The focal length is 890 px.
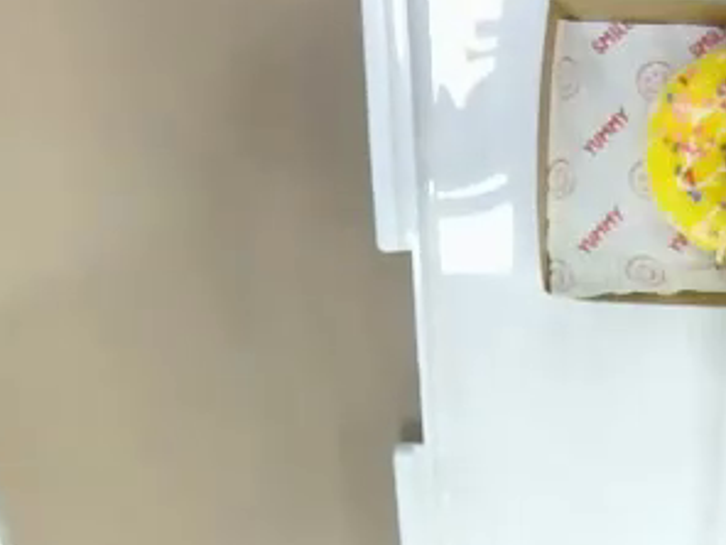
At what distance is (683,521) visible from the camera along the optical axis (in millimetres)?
433

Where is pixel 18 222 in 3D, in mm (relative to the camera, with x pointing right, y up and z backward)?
(-186, 31, -458)

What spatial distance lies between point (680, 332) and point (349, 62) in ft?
0.663

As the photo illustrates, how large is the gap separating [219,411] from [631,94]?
0.863 feet

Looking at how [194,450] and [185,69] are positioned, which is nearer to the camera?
[185,69]

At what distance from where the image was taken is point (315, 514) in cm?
47.6

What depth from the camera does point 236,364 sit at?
0.459 m

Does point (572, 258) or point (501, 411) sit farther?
point (501, 411)

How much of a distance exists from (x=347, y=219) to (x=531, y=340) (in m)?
0.105

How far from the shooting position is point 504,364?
0.426 m

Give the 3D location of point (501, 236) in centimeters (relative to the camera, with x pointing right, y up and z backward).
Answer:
(6.3, 1.7, -40.9)

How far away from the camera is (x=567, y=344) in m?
0.418

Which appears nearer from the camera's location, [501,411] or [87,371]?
[501,411]

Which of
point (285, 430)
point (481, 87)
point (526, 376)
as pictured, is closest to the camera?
point (481, 87)

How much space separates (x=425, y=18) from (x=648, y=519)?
0.906 ft

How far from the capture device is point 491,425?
43.6 centimetres

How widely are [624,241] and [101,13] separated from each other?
0.276m

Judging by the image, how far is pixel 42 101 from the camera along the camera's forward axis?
438mm

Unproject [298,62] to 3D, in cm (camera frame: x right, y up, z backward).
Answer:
(-3.2, 9.9, -41.2)

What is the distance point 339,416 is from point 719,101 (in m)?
0.243

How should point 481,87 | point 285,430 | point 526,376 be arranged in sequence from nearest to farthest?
point 481,87 < point 526,376 < point 285,430

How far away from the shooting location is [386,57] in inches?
14.94

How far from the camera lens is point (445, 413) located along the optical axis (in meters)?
0.436
